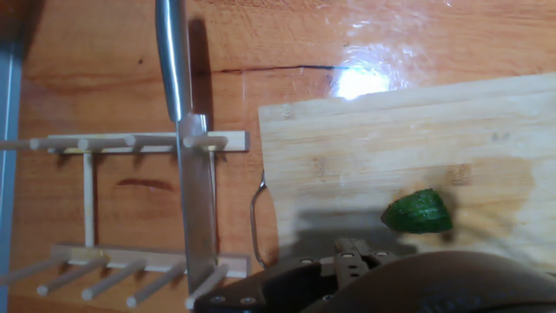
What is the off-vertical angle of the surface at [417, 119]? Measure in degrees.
89°

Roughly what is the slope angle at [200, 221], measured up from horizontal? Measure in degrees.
86°

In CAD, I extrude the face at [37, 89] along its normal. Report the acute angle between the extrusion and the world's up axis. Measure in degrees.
0°

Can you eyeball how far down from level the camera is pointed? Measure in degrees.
81°

